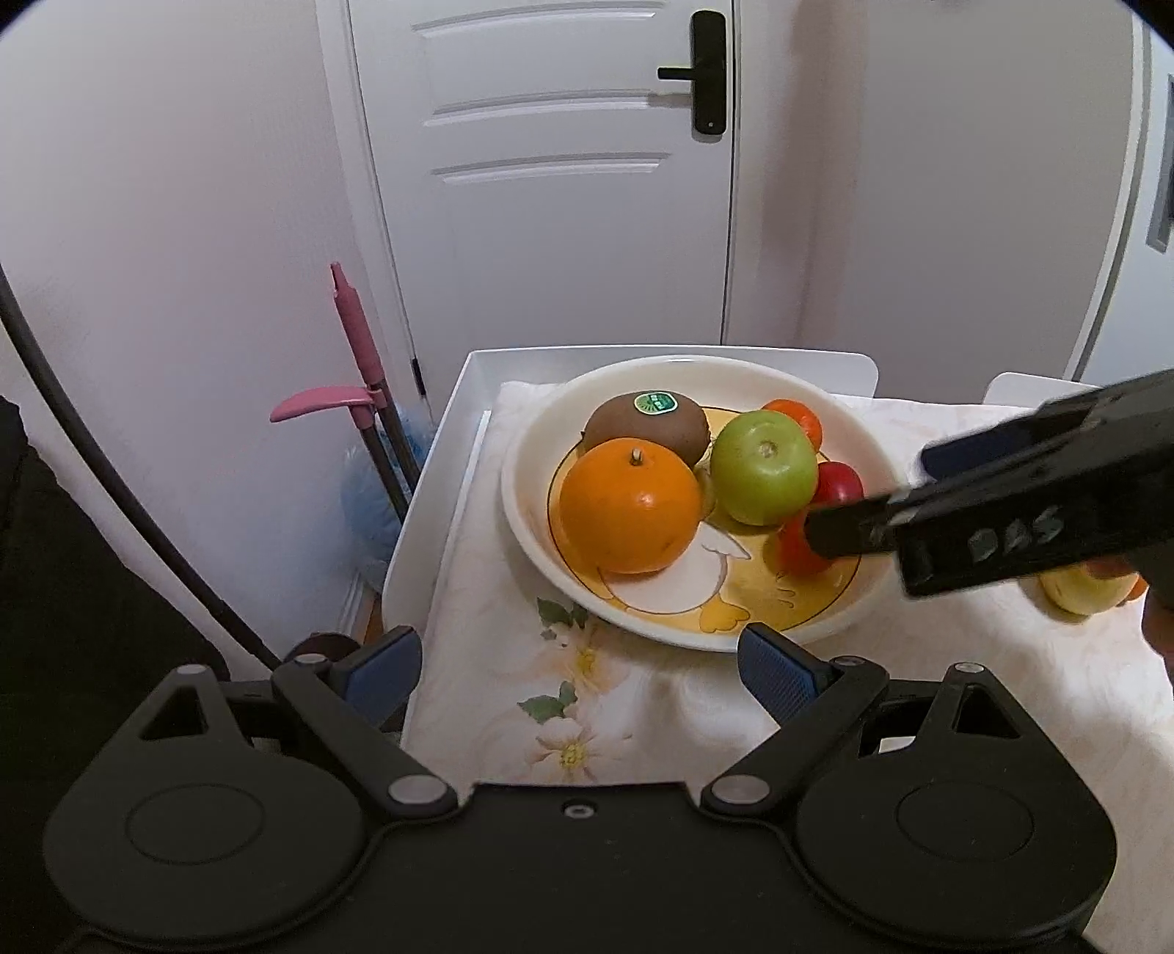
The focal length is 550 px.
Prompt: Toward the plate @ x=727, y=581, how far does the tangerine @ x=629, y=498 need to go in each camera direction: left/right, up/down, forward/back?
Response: Right 4.6 cm; down 3.6 cm; forward 2.4 cm.

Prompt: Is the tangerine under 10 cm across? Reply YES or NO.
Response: YES.

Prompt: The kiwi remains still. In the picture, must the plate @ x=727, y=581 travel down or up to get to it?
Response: Up.

